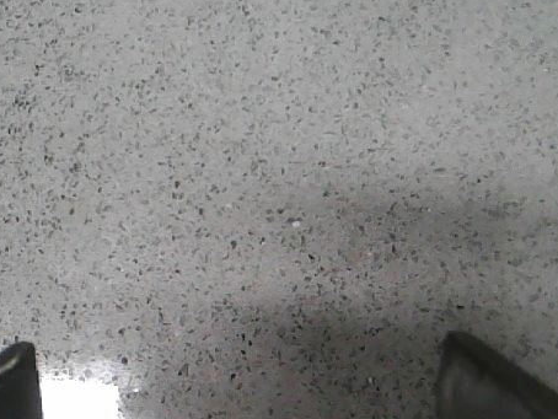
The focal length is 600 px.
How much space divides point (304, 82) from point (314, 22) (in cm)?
2.7

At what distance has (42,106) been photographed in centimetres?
24.4

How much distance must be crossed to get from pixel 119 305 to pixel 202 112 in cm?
8.5

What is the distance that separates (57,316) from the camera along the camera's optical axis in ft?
0.751

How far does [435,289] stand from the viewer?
242mm

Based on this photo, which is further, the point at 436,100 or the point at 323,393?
the point at 436,100

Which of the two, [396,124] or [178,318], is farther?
[396,124]

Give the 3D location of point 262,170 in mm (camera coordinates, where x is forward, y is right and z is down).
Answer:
(245, -7, -16)

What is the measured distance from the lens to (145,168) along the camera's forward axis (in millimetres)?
242

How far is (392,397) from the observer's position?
233 mm

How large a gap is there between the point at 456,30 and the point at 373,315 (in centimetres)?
12.5

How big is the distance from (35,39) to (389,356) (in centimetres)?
19.3

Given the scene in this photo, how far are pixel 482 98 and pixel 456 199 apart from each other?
44 millimetres

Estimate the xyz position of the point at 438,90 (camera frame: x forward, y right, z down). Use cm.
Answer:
(25.8, 6.6, -4.9)

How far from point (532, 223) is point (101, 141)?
0.176 meters

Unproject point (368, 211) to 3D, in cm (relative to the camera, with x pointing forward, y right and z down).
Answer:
(24.6, 3.6, 0.1)

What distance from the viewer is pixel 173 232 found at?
238 millimetres

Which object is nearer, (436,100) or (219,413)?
(219,413)

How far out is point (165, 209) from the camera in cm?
24.0

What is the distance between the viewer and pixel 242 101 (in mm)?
250

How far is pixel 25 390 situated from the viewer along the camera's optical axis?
99mm
